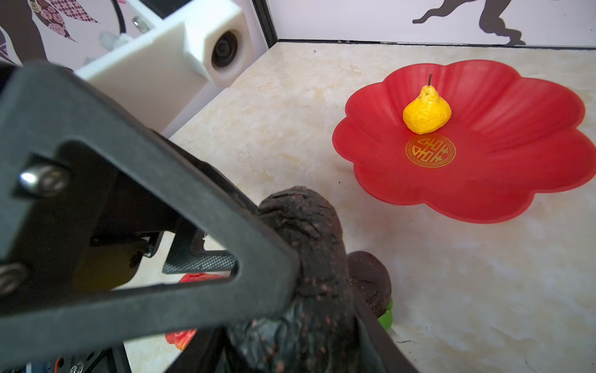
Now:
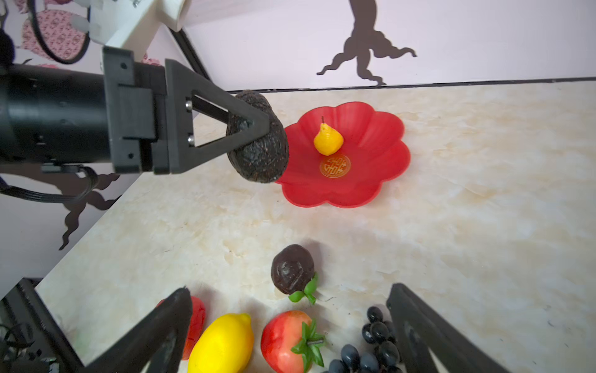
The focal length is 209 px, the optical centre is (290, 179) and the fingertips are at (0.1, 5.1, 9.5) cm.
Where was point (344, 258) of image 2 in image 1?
[434, 288]
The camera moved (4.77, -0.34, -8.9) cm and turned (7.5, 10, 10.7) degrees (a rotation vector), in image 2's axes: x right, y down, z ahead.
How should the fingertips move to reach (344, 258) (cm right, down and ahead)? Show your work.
Same point in image 1: (434, 288)
Lens distortion: small
Corrected for the turn = (434, 288) rotated by (-7.5, -10, -10.7) degrees = (412, 286)
Disparity in x = 412 - 344 = 68 px
Pixels from centre = 412 - 290 = 122 px
Depth = (focal length · move right - pixels from centre · move ahead) / disparity = (209 · 4.77 - 122 · (-8.9)) / 68 = (996.93 - (-1085.8)) / 68 = 2082.73 / 68 = 30.6 cm
Right of the camera ≈ 8.0 cm
Down from the camera ≈ 10.8 cm
From the fingertips = (right, down, depth) - fingertips = (8.0, 10.8, 30.6) - (0.1, 5.1, 9.5) = (7.9, 5.7, 21.1) cm
Between the fingers? no
